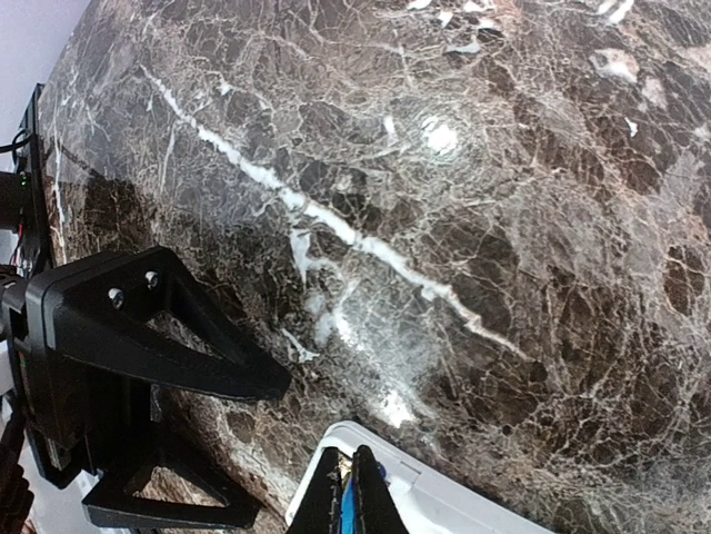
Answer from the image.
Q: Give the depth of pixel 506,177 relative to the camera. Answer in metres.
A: 0.107 metres from the camera.
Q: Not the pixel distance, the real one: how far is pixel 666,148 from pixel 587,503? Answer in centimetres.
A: Around 11.3 centimetres.
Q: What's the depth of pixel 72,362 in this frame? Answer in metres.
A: The camera is 0.107 metres from pixel 72,362.
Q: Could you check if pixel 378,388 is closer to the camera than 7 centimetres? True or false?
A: false
